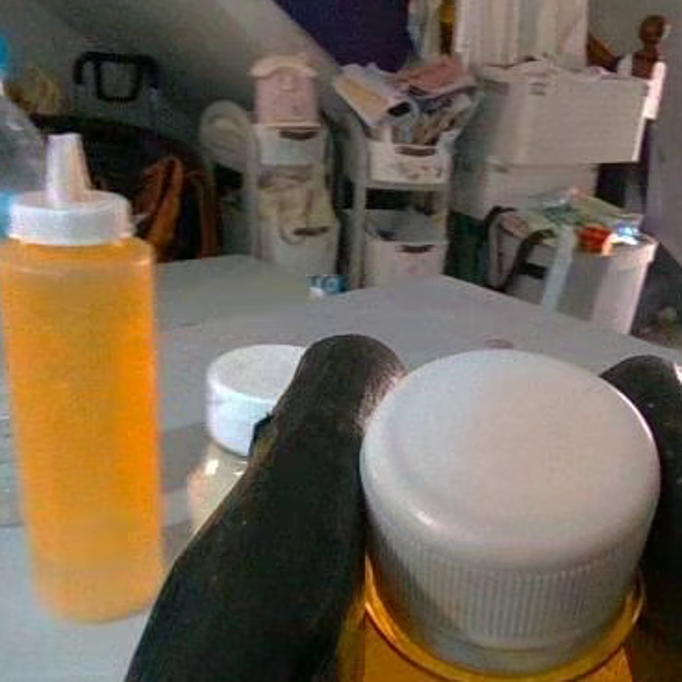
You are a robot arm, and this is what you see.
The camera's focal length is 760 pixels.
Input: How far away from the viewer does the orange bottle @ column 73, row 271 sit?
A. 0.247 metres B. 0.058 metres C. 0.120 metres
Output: A. 0.247 metres
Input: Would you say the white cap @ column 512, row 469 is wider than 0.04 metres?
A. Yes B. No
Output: B. No
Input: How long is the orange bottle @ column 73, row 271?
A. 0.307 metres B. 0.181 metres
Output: B. 0.181 metres
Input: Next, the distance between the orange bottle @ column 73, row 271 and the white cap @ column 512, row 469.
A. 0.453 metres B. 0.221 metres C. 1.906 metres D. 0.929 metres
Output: B. 0.221 metres
